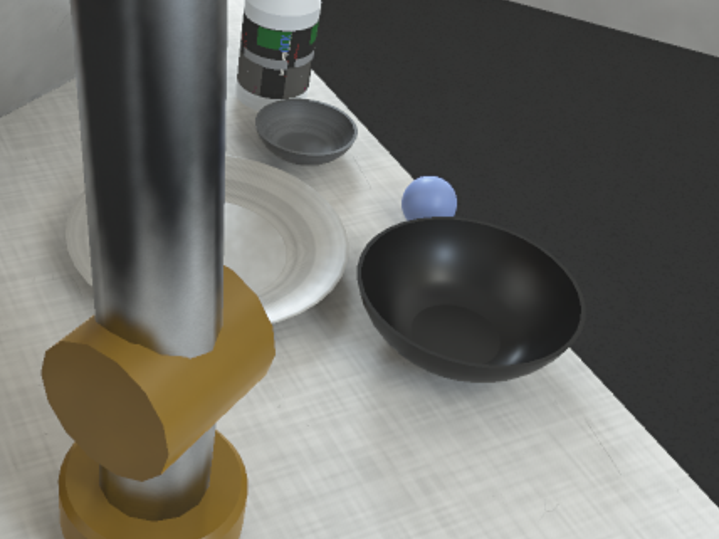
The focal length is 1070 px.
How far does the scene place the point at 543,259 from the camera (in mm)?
782

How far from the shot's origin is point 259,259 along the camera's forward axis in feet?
2.61

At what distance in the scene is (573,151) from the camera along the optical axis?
2.78 meters

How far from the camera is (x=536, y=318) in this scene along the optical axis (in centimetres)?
77.3

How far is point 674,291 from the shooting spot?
239.8 centimetres

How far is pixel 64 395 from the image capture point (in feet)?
1.68

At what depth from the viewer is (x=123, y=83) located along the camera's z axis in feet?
1.33

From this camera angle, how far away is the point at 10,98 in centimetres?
87.7

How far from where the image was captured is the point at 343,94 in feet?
9.27
